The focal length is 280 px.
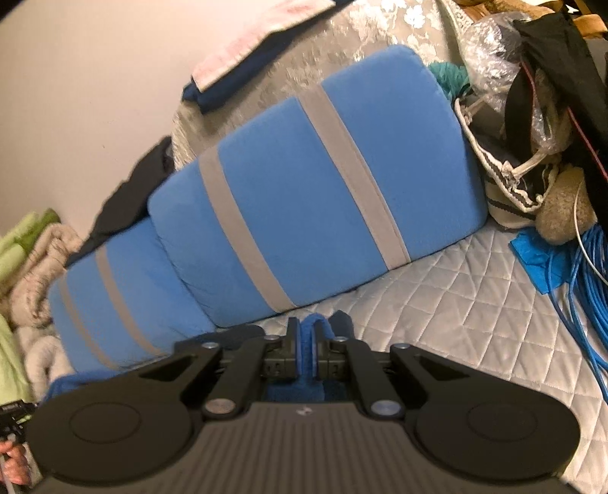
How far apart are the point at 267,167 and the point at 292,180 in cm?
4.6

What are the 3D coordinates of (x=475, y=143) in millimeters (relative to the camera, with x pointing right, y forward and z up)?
(255, 342, 173)

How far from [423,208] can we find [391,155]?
0.304 feet

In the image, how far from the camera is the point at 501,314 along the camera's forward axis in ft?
0.955

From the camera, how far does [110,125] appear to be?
24.39 inches

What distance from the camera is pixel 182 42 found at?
0.498 meters

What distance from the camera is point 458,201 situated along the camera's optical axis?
1.267 ft

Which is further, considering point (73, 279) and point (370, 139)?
point (73, 279)

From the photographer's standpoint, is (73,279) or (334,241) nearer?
(334,241)

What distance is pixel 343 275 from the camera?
466 mm

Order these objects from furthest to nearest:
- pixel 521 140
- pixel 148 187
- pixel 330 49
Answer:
1. pixel 148 187
2. pixel 330 49
3. pixel 521 140

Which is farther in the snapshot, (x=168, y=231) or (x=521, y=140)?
(x=168, y=231)

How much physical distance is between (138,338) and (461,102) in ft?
2.637

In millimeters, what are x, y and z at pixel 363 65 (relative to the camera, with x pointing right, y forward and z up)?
(88, 352, 295)

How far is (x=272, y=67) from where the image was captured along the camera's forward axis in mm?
444

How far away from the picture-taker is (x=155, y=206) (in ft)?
1.642

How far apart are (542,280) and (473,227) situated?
0.505ft

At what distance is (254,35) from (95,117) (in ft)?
1.942

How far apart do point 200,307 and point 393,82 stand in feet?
1.804

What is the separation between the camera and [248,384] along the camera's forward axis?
66 millimetres

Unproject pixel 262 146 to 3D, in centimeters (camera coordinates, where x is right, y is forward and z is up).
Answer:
(-6.8, 41.7, 17.5)

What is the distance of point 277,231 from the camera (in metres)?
0.449

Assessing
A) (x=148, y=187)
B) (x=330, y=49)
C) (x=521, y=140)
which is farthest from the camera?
(x=148, y=187)
